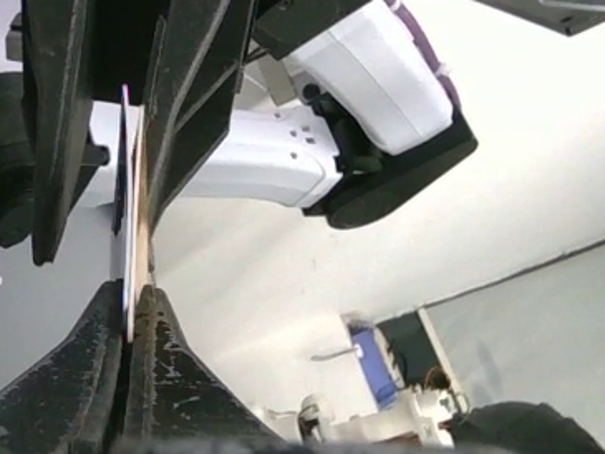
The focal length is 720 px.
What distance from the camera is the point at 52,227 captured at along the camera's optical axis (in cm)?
17.1

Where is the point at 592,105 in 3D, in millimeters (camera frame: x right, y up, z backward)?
(611, 264, -1672)

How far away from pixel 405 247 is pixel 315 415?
1041 mm

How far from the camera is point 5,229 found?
15.64 inches

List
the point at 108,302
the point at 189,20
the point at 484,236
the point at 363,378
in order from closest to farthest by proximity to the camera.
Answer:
the point at 108,302
the point at 189,20
the point at 484,236
the point at 363,378

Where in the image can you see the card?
(131, 184)

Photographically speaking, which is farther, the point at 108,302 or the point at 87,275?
the point at 87,275

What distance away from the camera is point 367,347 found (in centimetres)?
254.7

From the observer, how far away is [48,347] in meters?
0.584

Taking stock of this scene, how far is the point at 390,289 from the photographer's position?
2368 mm

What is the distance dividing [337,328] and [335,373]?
0.493 ft

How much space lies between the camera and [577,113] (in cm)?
167.5

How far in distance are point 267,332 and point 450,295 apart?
675 millimetres

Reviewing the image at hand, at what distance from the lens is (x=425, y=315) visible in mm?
2705

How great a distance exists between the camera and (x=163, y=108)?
0.171 meters

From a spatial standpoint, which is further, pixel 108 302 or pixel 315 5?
pixel 315 5

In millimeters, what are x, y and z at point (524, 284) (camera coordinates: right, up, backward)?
(757, -198, -2690)

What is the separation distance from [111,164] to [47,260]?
0.246 meters
